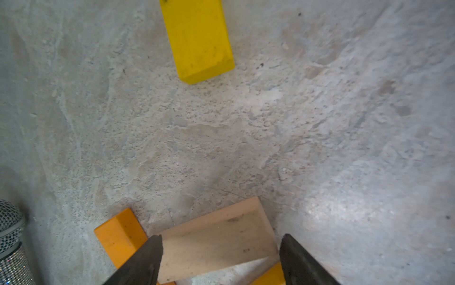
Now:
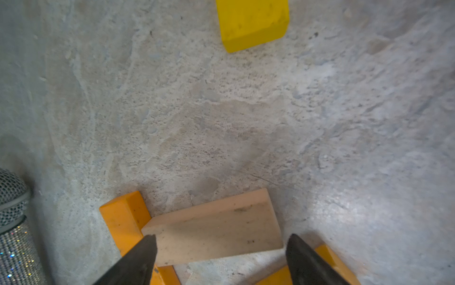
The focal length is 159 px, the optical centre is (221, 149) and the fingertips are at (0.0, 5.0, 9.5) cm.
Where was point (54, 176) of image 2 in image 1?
[46, 202]
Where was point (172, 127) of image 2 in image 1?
[148, 151]
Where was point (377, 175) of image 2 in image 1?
[331, 183]
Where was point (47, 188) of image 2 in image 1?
[41, 214]
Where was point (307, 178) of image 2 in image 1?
[270, 190]
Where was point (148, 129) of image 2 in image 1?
[127, 154]
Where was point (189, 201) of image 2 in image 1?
[170, 218]
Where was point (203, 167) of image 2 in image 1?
[179, 186]
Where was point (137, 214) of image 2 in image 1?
[128, 230]
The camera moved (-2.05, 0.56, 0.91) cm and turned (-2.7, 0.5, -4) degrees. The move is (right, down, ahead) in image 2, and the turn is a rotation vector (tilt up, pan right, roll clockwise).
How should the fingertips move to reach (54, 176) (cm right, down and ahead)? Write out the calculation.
In image 1: (46, 202)
Lens distortion: small
With the camera's turn undone = (46, 202) rotated by (2.7, -0.5, 4) degrees = (42, 182)
Parallax in x = 42 - 54 = -12 px
Pixels from centre = 42 - 221 = -179 px
Depth = (focal length * move right - pixels from centre * move ahead) / parallax = (159 * (-2.05) - (-179) * 0.91) / (-12) = (-325.95 - (-162.89)) / (-12) = -163.06 / (-12) = 13.6 cm
Right of the camera ≈ -14.3 cm
Down from the camera ≈ 2.1 cm
Offset = (right, down, depth) - fingertips = (-14.3, 2.1, 13.6) - (0.0, 5.0, 9.5) = (-14.3, -2.9, 4.1) cm
Is that point where the fingertips would close? no
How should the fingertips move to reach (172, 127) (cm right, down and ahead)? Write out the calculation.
In image 1: (148, 151)
Lens distortion: small
With the camera's turn undone = (148, 151) rotated by (2.7, -0.5, 4) degrees = (147, 138)
Parallax in x = 147 - 172 = -25 px
Pixels from centre = 147 - 221 = -74 px
Depth = (focal length * move right - pixels from centre * move ahead) / parallax = (159 * (-2.05) - (-74) * 0.91) / (-25) = (-325.95 - (-67.34)) / (-25) = -258.61 / (-25) = 10.3 cm
Right of the camera = (x - centre x) * depth / focal length = (172 - 221) * 10.3 / 159 = -3.2 cm
Down from the camera = (y - centre y) * depth / focal length = (127 - 149) * 10.3 / 159 = -1.4 cm
Offset = (right, down, depth) - fingertips = (-3.2, -1.4, 10.3) - (0.0, 5.0, 9.5) = (-3.2, -6.4, 0.8) cm
Is that point where the fingertips would close? no
